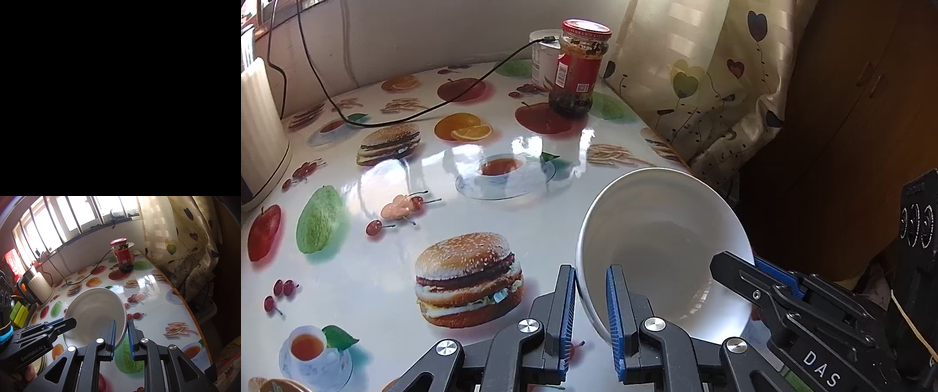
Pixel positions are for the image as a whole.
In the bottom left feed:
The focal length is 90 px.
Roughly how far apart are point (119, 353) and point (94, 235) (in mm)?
572

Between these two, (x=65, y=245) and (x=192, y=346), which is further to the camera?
(x=65, y=245)

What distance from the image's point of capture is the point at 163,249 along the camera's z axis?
1.178 feet

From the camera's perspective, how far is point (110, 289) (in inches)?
12.97

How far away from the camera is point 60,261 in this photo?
0.504m

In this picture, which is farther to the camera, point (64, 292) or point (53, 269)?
point (53, 269)

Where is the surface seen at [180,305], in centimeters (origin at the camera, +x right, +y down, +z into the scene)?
(15.4, 1.8, 20.2)

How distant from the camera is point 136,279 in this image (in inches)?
12.81

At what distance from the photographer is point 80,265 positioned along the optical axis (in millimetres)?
556

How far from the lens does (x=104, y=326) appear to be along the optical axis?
0.151 meters

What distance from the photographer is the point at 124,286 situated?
0.316 m

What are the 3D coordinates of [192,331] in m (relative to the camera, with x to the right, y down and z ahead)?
(0.161, 0.073, 0.148)

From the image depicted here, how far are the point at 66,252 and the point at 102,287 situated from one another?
398mm

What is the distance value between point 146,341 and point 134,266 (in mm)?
364

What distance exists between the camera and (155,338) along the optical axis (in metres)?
0.173

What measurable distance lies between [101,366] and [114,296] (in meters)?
0.158

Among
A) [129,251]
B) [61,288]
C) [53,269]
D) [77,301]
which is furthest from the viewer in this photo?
[53,269]
